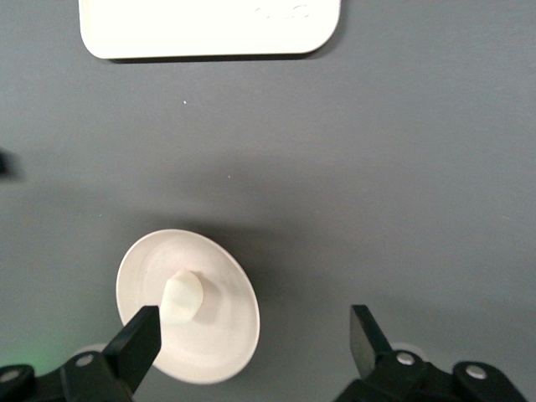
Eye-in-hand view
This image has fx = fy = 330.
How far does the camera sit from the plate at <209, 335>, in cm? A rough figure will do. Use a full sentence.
The plate at <209, 335> appears at a camera distance of 41 cm.

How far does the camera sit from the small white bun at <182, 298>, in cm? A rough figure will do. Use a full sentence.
The small white bun at <182, 298> appears at a camera distance of 41 cm.

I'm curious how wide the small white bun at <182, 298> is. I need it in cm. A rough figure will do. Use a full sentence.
Side to side, the width of the small white bun at <182, 298> is about 5 cm.

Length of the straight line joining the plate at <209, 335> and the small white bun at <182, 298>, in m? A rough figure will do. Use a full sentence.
The Euclidean distance from the plate at <209, 335> to the small white bun at <182, 298> measures 0.06 m.

